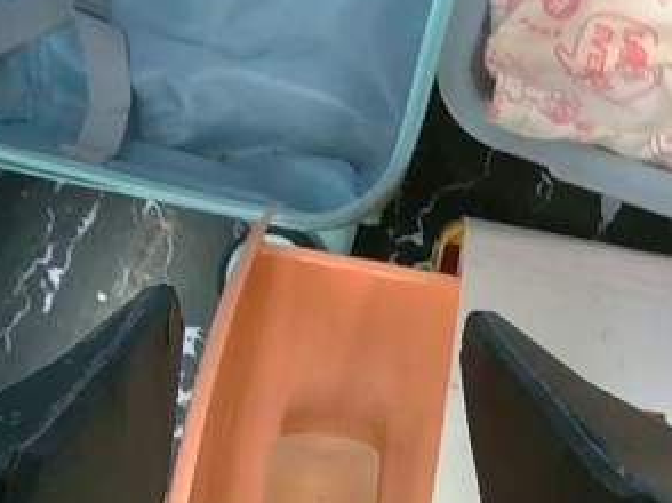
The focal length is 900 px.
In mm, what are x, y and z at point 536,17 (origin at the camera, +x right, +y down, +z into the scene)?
(85, -100, 378)

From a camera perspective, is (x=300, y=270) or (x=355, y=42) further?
(x=355, y=42)

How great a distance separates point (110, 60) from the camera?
0.474 m

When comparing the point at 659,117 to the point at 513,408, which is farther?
the point at 659,117

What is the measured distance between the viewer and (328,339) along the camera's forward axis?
29.9 cm

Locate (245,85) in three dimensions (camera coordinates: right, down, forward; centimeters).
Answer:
(-4.8, -8.8, 47.3)

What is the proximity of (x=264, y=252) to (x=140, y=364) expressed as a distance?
166 millimetres

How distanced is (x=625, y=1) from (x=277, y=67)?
0.607 feet

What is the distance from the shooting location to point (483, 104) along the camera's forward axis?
0.380m

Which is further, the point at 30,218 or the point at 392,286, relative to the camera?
the point at 30,218

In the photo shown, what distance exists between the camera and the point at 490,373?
12.5 cm

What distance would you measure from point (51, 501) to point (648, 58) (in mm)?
354

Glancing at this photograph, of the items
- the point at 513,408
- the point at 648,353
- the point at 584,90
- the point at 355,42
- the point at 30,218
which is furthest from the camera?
the point at 30,218

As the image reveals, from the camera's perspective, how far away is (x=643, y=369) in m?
0.256

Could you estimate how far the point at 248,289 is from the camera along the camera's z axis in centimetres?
28.2

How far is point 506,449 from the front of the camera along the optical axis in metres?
0.115

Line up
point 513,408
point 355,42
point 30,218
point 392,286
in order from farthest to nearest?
point 30,218 > point 355,42 > point 392,286 > point 513,408

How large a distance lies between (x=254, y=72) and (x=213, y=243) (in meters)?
0.099

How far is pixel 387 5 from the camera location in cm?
47.3

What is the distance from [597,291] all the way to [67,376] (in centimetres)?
20.5

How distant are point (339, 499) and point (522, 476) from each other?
185mm

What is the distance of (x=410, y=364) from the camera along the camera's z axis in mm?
299

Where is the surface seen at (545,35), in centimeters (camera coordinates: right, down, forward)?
(9.1, -9.4, 38.7)
